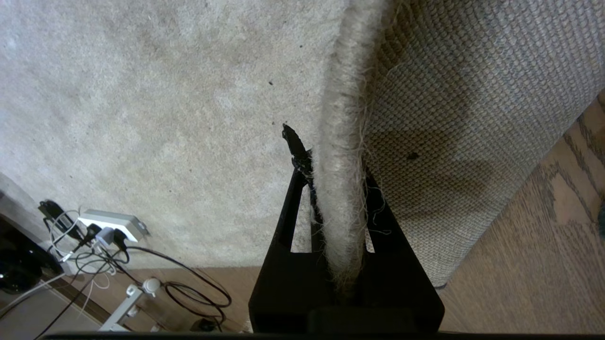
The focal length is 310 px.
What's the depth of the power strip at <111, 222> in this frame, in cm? 65.5
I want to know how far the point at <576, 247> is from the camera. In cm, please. 29.5
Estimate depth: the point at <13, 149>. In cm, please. 68.6
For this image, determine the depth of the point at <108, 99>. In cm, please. 43.4
